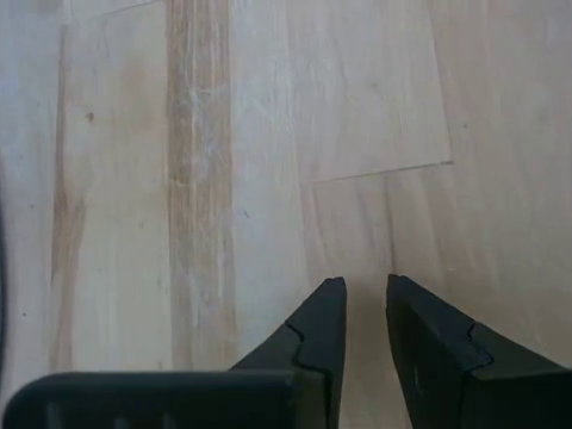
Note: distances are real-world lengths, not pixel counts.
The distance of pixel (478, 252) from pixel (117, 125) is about 13.2 cm.
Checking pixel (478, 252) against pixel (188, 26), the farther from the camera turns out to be pixel (188, 26).
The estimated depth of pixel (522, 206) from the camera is 10.3 cm.
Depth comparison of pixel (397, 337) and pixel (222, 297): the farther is pixel (222, 297).
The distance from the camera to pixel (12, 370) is 14.3 cm.
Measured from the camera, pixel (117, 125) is 14.9 cm away.
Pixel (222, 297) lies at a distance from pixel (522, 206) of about 9.5 cm.
